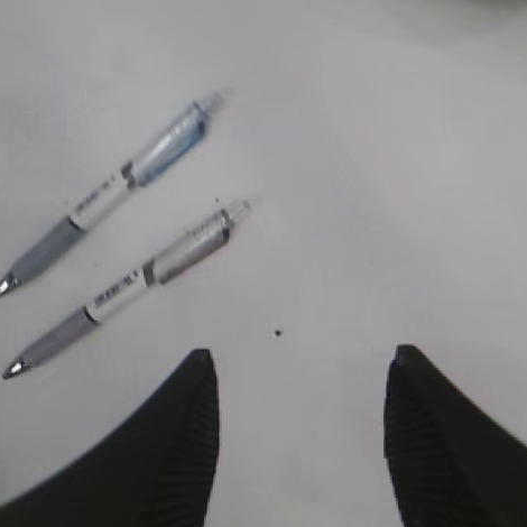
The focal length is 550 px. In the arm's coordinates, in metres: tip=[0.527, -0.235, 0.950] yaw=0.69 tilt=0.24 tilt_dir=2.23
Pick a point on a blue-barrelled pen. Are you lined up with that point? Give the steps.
Blue-barrelled pen: pixel (111, 193)
Going straight down, the gripper lands at: (289, 239)
Offset right in the picture ~ -0.087 m
Offset up in the picture ~ 0.023 m
Picture right, in the arm's axes = (cos(yaw), sin(yaw)) = (cos(0.69), sin(0.69)) = (0.771, 0.637)
Picture up, in the arm's axes = (-sin(yaw), cos(yaw)) = (-0.637, 0.771)
Move = offset right * picture right + offset up * picture up = -0.087 * (0.771, 0.637) + 0.023 * (-0.637, 0.771) = (-0.082, -0.038) m
Target = tip + move = (0.527, -0.235) + (-0.082, -0.038) = (0.445, -0.273) m
Length of the move = sqrt((-0.082)**2 + (-0.038)**2) = 0.090 m
Lined up (within 0.02 m)? 0.090 >= 0.02, so no
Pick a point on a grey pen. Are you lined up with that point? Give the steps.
Grey pen: pixel (128, 286)
Going straight down, the gripper lands at: (289, 239)
Offset right in the picture ~ -0.079 m
Offset up in the picture ~ -0.022 m
Picture right, in the arm's axes = (cos(yaw), sin(yaw)) = (cos(0.69), sin(0.69)) = (0.771, 0.637)
Picture up, in the arm's axes = (-sin(yaw), cos(yaw)) = (-0.637, 0.771)
Move = offset right * picture right + offset up * picture up = -0.079 * (0.771, 0.637) + (-0.022) * (-0.637, 0.771) = (-0.047, -0.067) m
Target = tip + move = (0.527, -0.235) + (-0.047, -0.067) = (0.480, -0.302) m
Length of the move = sqrt((-0.047)**2 + (-0.067)**2) = 0.082 m
Lined up (within 0.02 m)? 0.082 >= 0.02, so no
